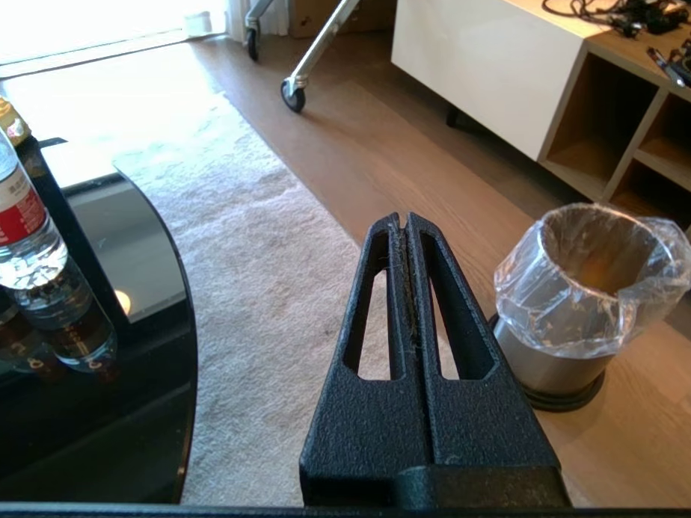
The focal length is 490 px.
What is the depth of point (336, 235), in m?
1.142
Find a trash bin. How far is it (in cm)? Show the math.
Pixel: (585, 293)
Edges: (519, 239), (631, 339)
Span in the image = √((631 − 519)² + (339 − 239)²) = 150 px
Physical span ≈ 21.5 cm
Depth = focal length × physical span ÷ span in the image = 490 × 21.5 ÷ 150 = 70.2 cm
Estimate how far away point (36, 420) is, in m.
0.336
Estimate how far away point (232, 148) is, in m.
1.349
